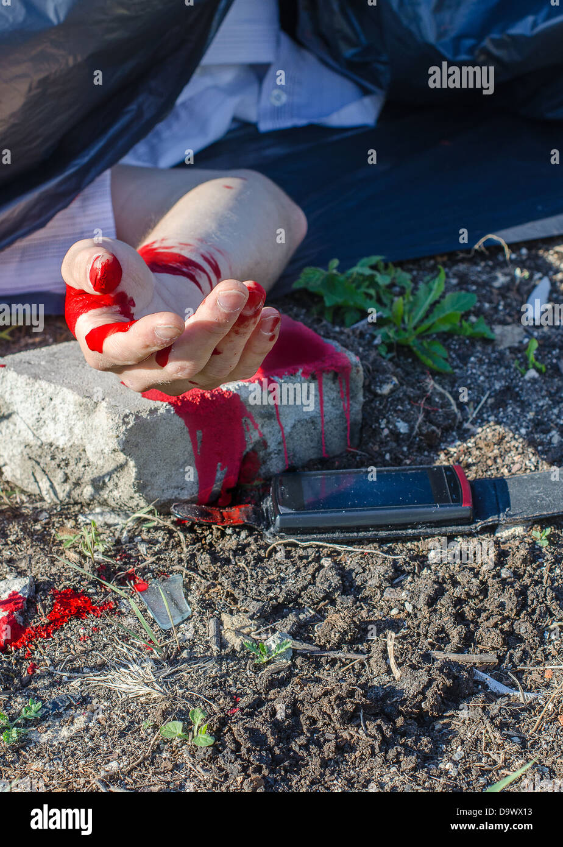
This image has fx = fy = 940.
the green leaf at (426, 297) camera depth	61.6 centimeters.
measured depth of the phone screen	51.8 centimeters.
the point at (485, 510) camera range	51.0 centimeters.
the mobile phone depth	51.2 centimeters.
